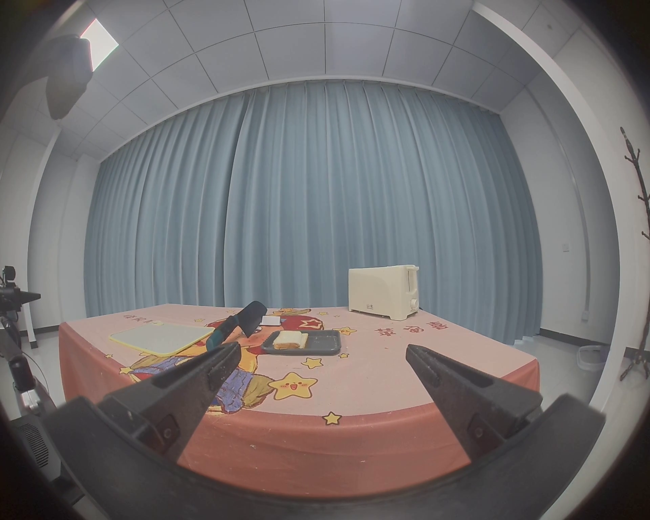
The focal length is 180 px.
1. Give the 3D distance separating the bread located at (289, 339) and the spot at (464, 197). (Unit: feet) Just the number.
5.5
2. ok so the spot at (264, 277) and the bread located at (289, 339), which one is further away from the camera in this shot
spot at (264, 277)
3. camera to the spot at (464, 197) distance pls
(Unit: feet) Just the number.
4.0
